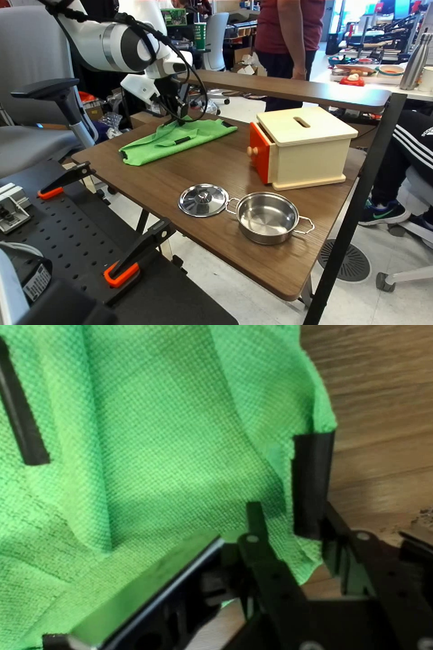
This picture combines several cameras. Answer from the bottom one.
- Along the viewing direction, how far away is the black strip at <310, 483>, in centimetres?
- About 14.0 centimetres.
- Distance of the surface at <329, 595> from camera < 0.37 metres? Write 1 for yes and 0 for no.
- 1
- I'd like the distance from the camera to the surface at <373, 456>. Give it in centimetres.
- About 17.1 centimetres.
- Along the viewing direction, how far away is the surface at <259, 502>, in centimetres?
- About 16.3 centimetres.
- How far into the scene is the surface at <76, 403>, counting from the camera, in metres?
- About 0.128 metres.
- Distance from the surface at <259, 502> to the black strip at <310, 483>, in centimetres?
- About 3.1 centimetres.
